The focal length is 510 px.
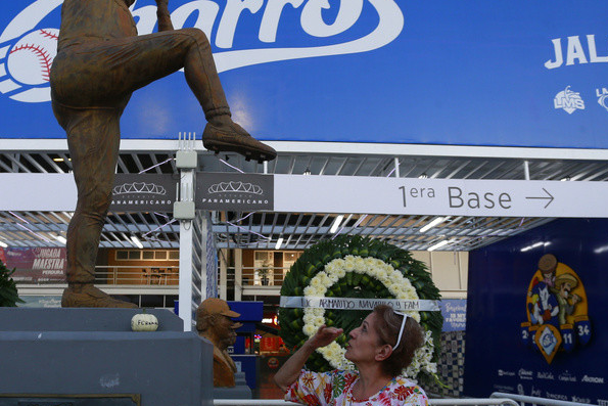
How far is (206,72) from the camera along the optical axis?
7.16 feet

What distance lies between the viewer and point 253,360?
38.4 feet

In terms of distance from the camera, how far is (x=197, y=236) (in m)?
7.30

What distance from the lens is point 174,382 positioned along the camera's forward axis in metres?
1.80

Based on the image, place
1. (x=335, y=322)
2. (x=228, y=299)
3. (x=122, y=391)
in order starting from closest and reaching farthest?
1. (x=122, y=391)
2. (x=335, y=322)
3. (x=228, y=299)

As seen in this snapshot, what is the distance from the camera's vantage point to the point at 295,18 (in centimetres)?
834

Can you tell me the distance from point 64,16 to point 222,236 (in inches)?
387

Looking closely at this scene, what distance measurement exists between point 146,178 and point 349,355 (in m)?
5.38

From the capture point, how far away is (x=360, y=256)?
15.4ft

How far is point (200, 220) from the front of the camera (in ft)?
24.4

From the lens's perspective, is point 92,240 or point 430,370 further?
point 430,370

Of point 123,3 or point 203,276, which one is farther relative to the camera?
point 203,276

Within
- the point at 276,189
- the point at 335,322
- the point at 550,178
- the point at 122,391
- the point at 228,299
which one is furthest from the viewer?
the point at 228,299

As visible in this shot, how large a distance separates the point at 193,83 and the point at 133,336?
1079mm

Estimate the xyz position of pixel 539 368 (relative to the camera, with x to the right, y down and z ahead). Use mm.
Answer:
(4975, 3564, 11021)

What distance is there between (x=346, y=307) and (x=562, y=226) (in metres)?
7.96

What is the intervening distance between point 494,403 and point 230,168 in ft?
17.5

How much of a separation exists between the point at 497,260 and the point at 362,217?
4247 millimetres

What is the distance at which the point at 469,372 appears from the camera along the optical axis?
43.7 ft

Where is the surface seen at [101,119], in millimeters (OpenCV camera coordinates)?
(-955, -388, 2384)

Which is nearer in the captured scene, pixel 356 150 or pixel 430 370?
pixel 430 370

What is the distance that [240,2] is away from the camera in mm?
8322

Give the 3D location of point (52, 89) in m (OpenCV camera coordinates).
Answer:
(-1.17, -0.52, 2.34)
